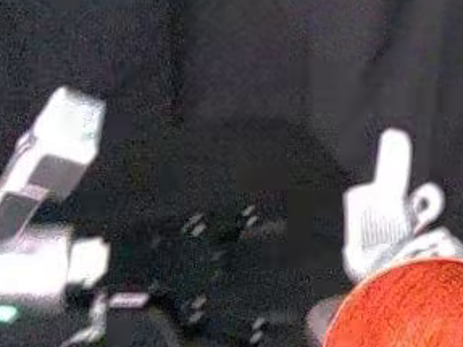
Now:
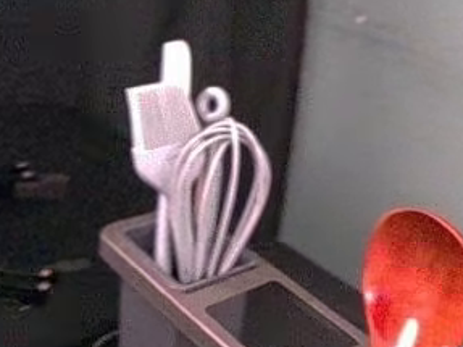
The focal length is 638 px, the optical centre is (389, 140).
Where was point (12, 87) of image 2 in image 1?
[246, 101]
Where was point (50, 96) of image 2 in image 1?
[277, 109]
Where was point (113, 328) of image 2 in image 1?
out of view
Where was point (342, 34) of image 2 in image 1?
out of view
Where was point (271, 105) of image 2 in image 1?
out of view
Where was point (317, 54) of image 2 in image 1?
out of view
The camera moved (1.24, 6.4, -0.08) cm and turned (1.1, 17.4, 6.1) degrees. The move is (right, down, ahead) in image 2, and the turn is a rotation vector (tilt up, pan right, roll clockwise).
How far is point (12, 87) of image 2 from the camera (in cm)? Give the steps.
In image 1: (246, 101)
Lens distortion: small
Without the rotation = (246, 101) rotated by (-1.1, -17.4, -6.1) degrees = (17, 138)
Shift in y = 138 - 87 = 51 px
Pixels from centre = 138 - 140 = -2 px
Depth = (focal length · move down - pixels from centre · move ahead) / shift = (638 · 6.4 - (-2) · (-0.08)) / 51 = (4083.2 - 0.16) / 51 = 4083.04 / 51 = 80.1 cm
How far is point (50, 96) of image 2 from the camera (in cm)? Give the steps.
In image 1: (277, 109)
Lens distortion: small
Without the rotation = (277, 109) rotated by (-1.1, -17.4, -6.1) degrees = (57, 143)
Shift in y = 143 - 96 = 47 px
Pixels from centre = 143 - 140 = 3 px
Depth = (focal length · move down - pixels from centre · move ahead) / shift = (638 · 6.4 - 3 · (-0.08)) / 47 = (4083.2 - (-0.24)) / 47 = 4083.44 / 47 = 86.9 cm
